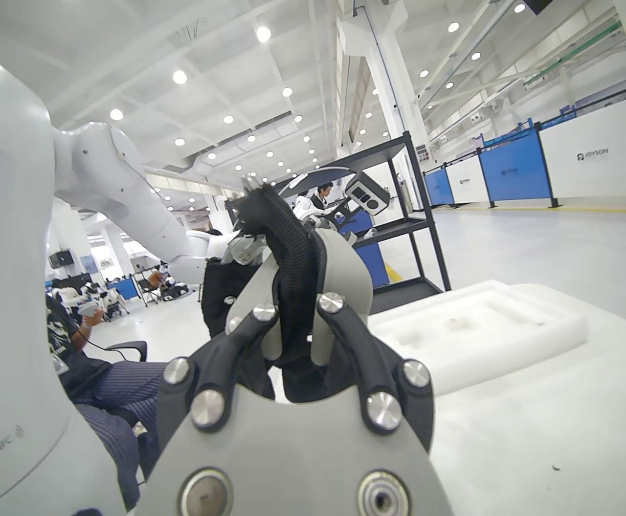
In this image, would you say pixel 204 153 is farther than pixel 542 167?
Yes

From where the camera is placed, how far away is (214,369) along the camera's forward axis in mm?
68

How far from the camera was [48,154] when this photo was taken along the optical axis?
9.67 inches

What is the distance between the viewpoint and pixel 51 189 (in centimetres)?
25.6

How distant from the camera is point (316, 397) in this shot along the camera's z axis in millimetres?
117

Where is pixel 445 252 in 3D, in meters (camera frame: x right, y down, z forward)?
(1.696, 0.018, 2.613)

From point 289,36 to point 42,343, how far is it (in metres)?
5.298

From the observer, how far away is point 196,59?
3801mm

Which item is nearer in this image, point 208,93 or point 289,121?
point 208,93

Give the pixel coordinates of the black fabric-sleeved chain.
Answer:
[288,265]

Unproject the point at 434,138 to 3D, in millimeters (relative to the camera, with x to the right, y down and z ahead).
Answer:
(3302, -2746, 5406)

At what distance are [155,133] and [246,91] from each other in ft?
7.197

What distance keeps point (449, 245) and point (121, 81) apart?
218.71 inches

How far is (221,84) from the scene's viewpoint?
14.810 feet

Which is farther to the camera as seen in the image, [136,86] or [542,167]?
[136,86]

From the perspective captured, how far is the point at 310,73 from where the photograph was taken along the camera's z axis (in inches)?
191.14

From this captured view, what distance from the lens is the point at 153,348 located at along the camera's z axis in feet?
9.203

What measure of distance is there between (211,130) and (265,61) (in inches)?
84.31
